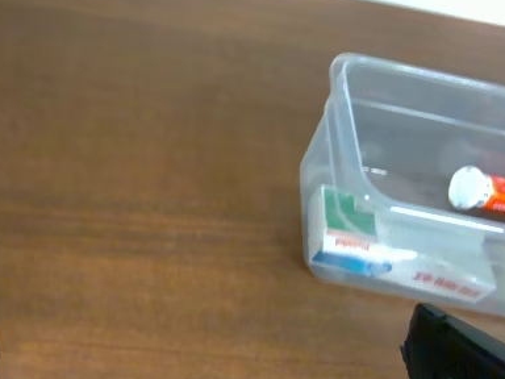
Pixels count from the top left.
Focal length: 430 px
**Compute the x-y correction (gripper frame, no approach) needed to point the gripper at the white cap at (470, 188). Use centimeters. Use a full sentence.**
The sideways and vertical offset from the gripper's axis to the white cap at (470, 188) is 21.3 cm right and 8.4 cm down.

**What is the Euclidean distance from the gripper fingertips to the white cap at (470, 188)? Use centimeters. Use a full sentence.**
The distance from the fingertips to the white cap at (470, 188) is 32.5 cm.

